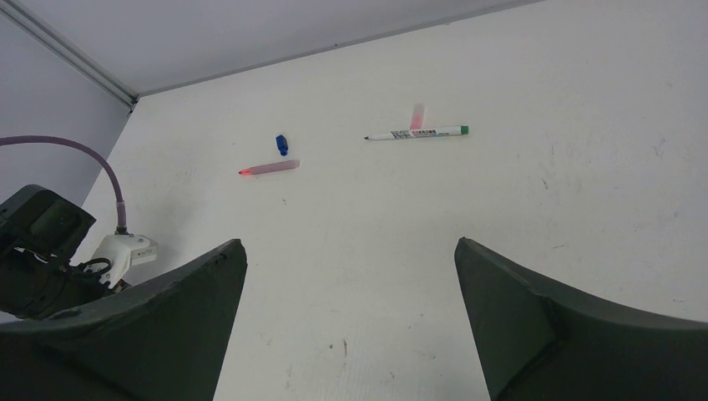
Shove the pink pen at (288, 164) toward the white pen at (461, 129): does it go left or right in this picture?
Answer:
right
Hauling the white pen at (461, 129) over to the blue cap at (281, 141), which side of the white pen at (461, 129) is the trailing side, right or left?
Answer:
right
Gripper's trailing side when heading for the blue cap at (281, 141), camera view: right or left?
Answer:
right
